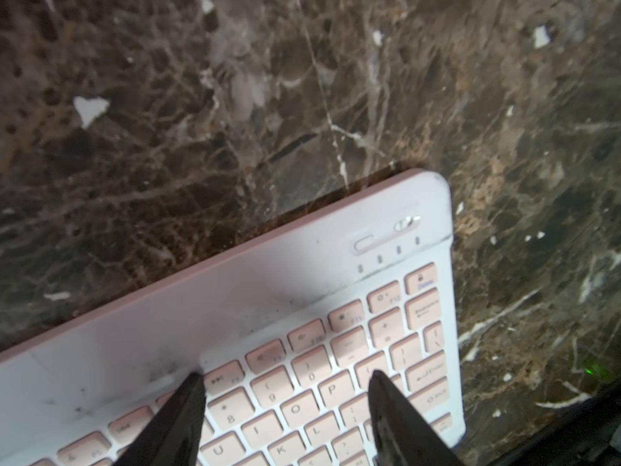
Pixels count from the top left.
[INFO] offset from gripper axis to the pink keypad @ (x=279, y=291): left 0.002 m and up 0.030 m
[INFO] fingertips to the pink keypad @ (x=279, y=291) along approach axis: 0.012 m
